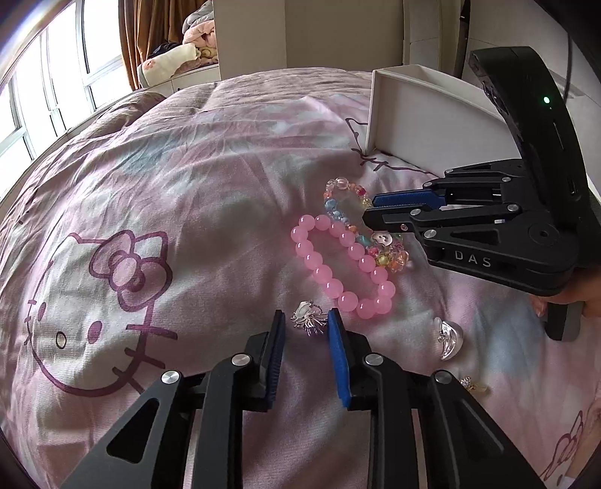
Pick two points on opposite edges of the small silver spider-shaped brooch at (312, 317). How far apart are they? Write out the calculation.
Actual span ≈ 1.6 cm
Edges: (304, 330), (319, 306)
Apparent span = √((319 - 304)² + (330 - 306)²) = 28 px
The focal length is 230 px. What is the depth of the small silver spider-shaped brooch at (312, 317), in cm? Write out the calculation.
Distance = focal length · actual span / apparent span = 230 · 1.6 / 28 = 13.1 cm
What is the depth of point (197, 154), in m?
0.203
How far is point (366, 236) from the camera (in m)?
0.167
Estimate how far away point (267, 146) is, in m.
0.213
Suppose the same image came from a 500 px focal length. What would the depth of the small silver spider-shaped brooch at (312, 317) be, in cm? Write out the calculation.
Distance = focal length · actual span / apparent span = 500 · 1.6 / 28 = 28.6 cm
